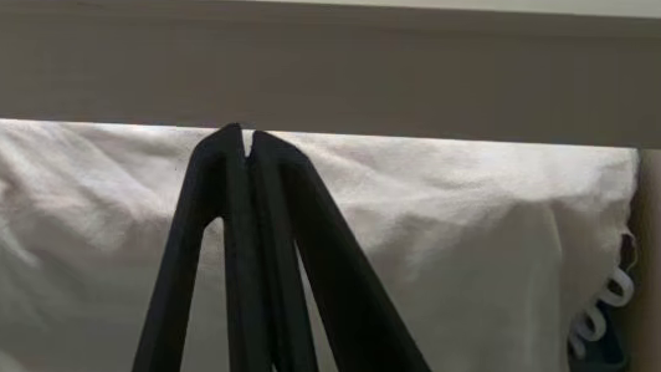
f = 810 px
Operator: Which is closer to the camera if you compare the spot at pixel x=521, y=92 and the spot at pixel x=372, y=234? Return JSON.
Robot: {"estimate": "spot at pixel x=521, y=92"}
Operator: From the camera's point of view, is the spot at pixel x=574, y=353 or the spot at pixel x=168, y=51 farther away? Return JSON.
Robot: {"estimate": "spot at pixel x=574, y=353"}
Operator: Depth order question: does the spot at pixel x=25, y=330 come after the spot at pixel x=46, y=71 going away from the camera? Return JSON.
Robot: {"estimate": true}
